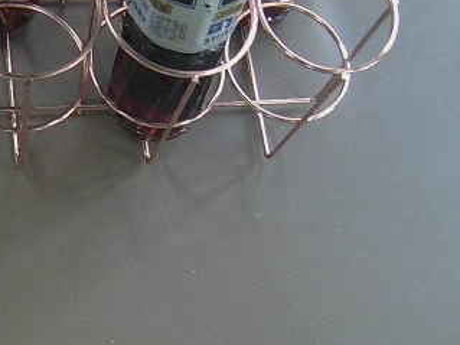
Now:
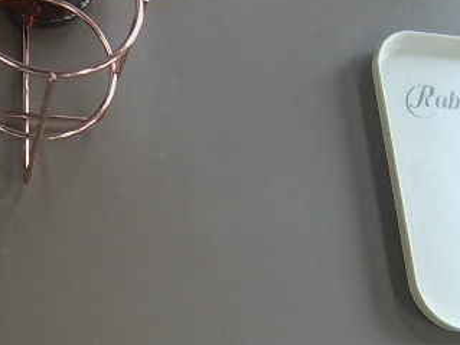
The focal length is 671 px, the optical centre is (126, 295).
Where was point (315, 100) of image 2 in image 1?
out of view
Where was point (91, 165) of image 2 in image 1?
[312, 137]
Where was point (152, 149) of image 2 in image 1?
[356, 118]
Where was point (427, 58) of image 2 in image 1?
out of view
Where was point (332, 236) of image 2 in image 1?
out of view
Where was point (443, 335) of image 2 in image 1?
out of view
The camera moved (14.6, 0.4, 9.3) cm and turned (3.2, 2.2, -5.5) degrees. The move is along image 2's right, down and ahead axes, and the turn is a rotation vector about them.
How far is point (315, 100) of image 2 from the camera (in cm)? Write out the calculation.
Same point in image 1: out of view, so can't triangulate
Depth: about 45.8 cm
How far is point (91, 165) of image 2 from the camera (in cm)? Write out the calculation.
Same point in image 1: (312, 137)
Lens distortion: small
With the camera's turn undone = (312, 137) rotated by (-3.2, -2.2, 5.5) degrees = (295, 194)
Shift in x = 295 - 91 = 204 px
Pixels from centre = 295 - 126 = 169 px
Depth = (focal length * move right - pixels from centre * move ahead) / shift = (671 * 14.6 - 169 * 9.3) / 204 = (9796.6 - 1571.7) / 204 = 8224.9 / 204 = 40.3 cm
